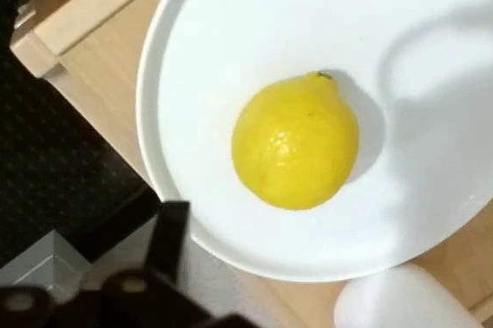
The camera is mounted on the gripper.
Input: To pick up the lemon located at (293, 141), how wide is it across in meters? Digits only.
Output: 0.070
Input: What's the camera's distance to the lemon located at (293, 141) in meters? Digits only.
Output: 0.323
